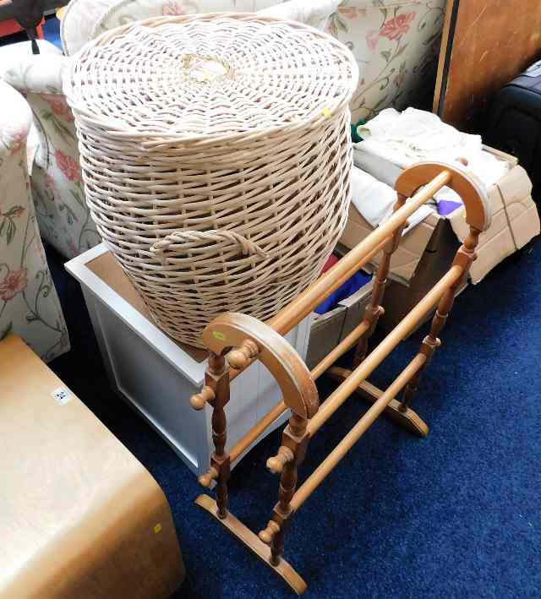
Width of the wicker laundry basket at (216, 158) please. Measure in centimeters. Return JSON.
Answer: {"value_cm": 47.6}
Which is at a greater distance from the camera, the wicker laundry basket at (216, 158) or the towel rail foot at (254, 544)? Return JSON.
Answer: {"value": "towel rail foot"}
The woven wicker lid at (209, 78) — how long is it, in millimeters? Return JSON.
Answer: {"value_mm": 481}
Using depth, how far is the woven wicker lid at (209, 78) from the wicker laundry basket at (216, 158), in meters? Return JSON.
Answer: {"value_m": 0.185}
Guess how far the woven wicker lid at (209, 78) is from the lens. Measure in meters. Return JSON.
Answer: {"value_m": 1.345}
